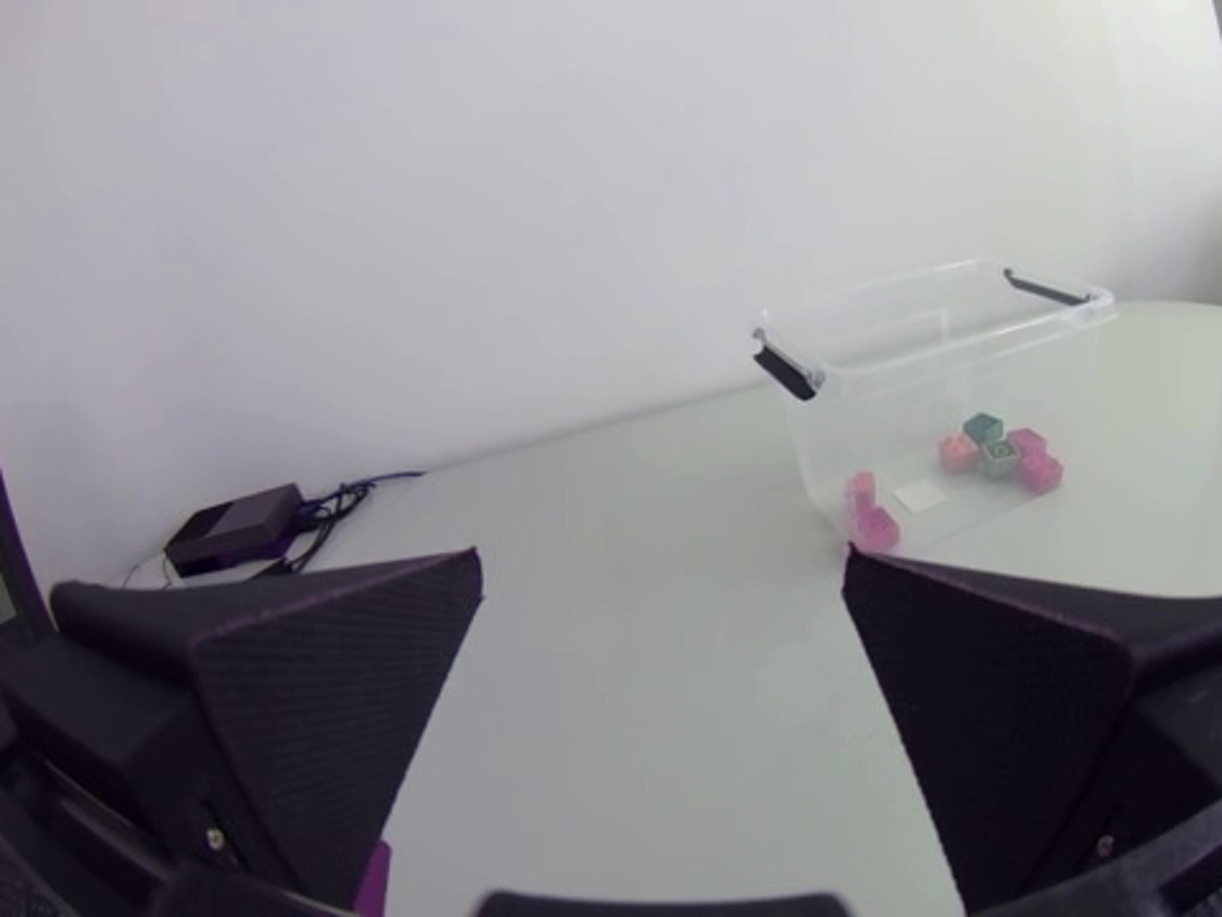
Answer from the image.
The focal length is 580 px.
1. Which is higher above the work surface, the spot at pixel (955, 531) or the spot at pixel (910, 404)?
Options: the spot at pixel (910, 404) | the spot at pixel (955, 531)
the spot at pixel (910, 404)
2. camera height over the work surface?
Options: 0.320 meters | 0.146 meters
0.320 meters
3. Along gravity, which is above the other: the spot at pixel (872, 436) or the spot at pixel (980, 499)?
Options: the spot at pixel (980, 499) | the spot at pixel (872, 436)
the spot at pixel (872, 436)
